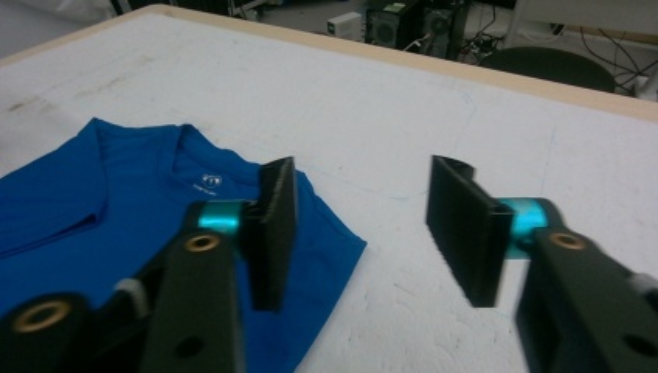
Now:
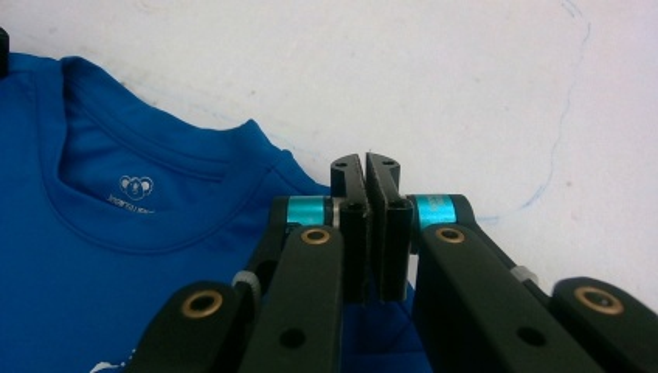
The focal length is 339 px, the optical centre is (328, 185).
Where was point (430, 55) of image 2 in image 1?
[382, 120]
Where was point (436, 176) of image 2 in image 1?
[377, 179]
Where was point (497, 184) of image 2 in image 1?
[410, 183]
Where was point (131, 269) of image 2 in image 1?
hidden
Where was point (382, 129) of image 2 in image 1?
[350, 156]
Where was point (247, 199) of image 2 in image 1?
hidden
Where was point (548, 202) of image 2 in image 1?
hidden
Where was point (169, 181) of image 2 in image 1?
[228, 177]
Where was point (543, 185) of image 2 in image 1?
hidden
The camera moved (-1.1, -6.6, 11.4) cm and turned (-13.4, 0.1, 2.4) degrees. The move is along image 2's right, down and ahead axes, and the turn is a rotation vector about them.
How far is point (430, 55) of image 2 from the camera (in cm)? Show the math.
Match in image 1: (382, 120)
Lens distortion: small
Corrected for the turn = (382, 120) rotated by (13.4, -0.1, -2.4) degrees = (381, 30)
Disparity in x = 381 - 430 = -49 px
Pixels from centre = 381 - 328 = 53 px
Depth = (focal length * move right - pixels from centre * move ahead) / disparity = (339 * (-1.1) - 53 * 11.4) / (-49) = (-372.9 - 604.2) / (-49) = -977.1 / (-49) = 19.9 cm
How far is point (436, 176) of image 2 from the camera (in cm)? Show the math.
Match in image 1: (377, 179)
Lens distortion: small
Corrected for the turn = (377, 179) rotated by (13.4, -0.1, -2.4) degrees = (376, 96)
Disparity in y = 96 - 176 = -80 px
Pixels from centre = 96 - 185 = -89 px
Depth = (focal length * move down - pixels from centre * move ahead) / disparity = (339 * (-6.6) - (-89) * 11.4) / (-80) = (-2237.4 - (-1014.6)) / (-80) = -1222.8 / (-80) = 15.3 cm
